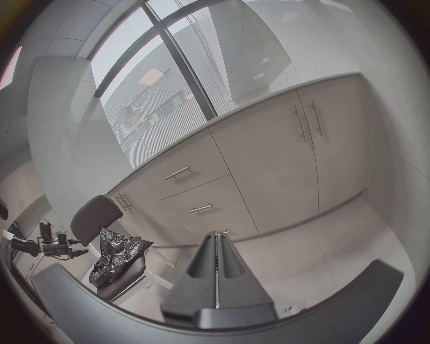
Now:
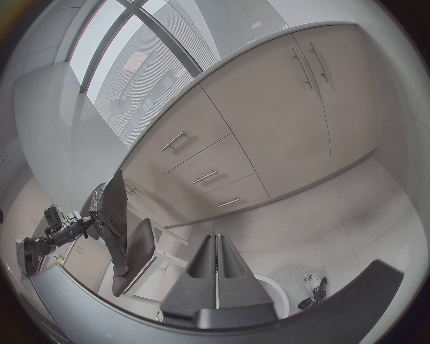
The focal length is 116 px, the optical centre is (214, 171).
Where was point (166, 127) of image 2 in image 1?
[172, 158]
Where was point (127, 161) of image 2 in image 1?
[129, 179]
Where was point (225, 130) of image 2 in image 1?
[225, 171]
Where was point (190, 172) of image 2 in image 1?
[187, 201]
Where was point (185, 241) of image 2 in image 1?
[172, 264]
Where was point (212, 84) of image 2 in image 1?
[219, 130]
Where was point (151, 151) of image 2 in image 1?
[154, 176]
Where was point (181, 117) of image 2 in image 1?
[187, 153]
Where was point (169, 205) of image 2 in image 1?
[162, 226]
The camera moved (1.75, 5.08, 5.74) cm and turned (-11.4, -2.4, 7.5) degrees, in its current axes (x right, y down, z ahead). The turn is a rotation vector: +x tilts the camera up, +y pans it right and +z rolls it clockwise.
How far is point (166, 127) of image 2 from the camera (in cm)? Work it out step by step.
In image 1: (172, 158)
Lens distortion: too large to triangulate
Estimated depth ≈ 44.5 cm
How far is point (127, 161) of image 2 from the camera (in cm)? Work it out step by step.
In image 1: (129, 179)
Lens distortion: too large to triangulate
Estimated depth ≈ 60.0 cm
